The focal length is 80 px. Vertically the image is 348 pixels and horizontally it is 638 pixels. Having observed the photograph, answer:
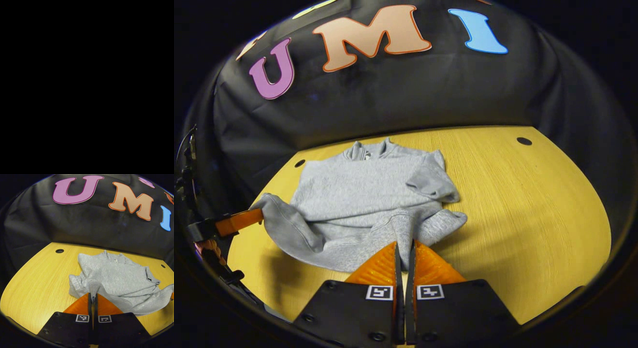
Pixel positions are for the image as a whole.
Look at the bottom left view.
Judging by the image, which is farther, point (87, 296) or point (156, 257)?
point (156, 257)

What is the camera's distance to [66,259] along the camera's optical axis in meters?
0.39

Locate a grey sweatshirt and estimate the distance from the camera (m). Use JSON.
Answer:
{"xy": [116, 275], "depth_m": 0.285}

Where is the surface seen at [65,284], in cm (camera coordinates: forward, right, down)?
(25.4, -7.7, 9.1)

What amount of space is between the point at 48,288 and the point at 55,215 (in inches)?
18.63

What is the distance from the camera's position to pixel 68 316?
61 mm

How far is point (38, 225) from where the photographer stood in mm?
422

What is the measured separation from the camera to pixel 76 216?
39.6cm

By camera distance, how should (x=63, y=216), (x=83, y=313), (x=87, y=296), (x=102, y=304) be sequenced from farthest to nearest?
(x=63, y=216), (x=87, y=296), (x=102, y=304), (x=83, y=313)

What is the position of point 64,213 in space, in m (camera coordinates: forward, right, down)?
(0.384, -0.147, -0.335)

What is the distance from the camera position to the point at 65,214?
389mm

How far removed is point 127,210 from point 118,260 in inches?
14.00

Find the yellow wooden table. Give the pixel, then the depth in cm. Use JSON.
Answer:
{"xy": [36, 287], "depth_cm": 21.9}

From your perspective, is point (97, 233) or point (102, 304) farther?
point (97, 233)

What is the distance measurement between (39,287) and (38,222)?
0.49 metres

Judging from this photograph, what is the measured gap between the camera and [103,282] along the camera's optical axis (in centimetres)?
25.3

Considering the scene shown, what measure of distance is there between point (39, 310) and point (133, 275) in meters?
0.38

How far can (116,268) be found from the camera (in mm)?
316

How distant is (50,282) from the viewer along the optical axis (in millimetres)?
249
